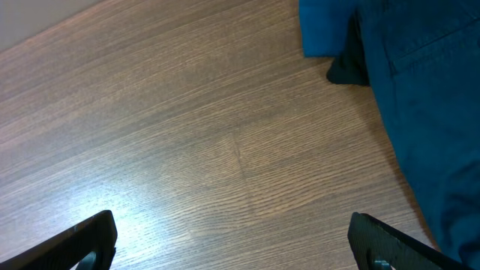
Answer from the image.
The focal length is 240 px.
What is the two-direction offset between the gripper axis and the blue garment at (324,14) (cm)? Go 9.9 cm right and 8.1 cm up.
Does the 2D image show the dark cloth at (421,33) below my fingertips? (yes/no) No.
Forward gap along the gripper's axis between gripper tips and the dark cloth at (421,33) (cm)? Something like 17.1 cm.
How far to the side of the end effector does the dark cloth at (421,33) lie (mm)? Around 169 mm right.
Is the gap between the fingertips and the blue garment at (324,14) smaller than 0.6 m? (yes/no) yes
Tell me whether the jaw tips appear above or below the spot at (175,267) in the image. The jaw tips appear above the spot at (175,267) in the image.
